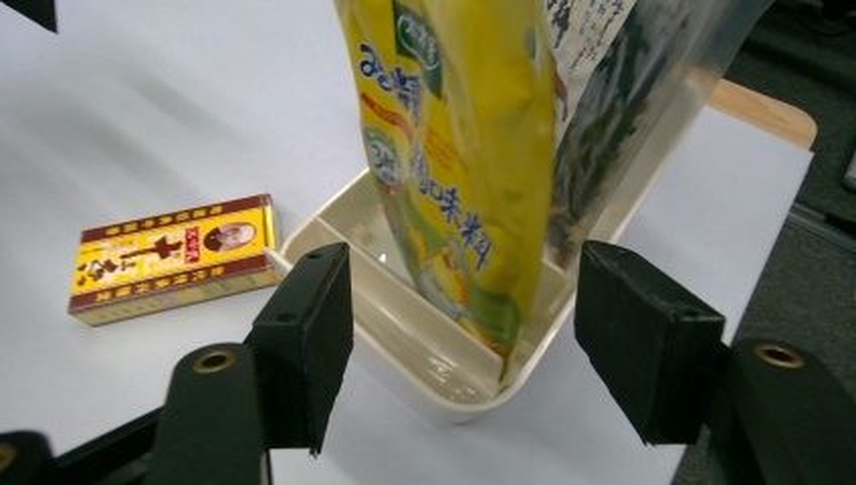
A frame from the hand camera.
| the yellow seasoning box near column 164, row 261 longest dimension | 12 cm |
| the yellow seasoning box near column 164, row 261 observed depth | 27 cm |
